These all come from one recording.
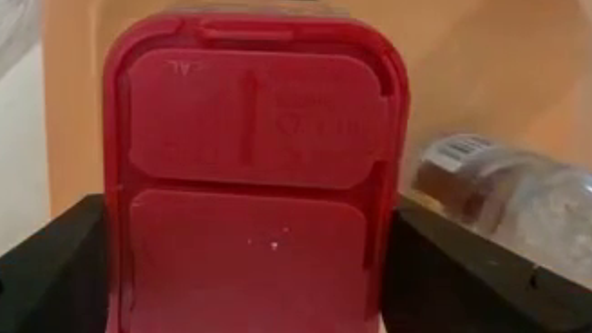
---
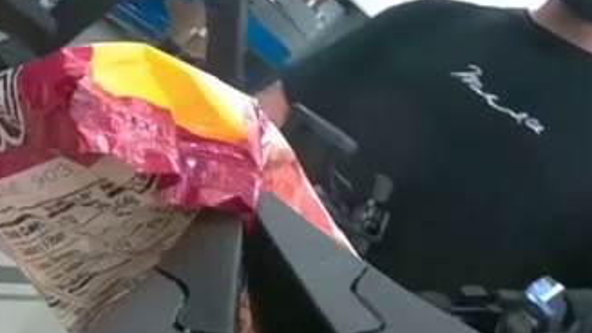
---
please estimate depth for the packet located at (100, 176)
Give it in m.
The depth is 0.097 m.
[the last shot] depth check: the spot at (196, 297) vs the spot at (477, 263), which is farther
The spot at (477, 263), by depth.
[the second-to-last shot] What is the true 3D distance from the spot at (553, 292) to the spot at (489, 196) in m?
The distance is about 0.101 m.
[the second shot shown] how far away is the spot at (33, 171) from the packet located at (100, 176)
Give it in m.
Estimated: 0.014 m.
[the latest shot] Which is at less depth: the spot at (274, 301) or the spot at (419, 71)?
It looks like the spot at (274, 301) is nearer.
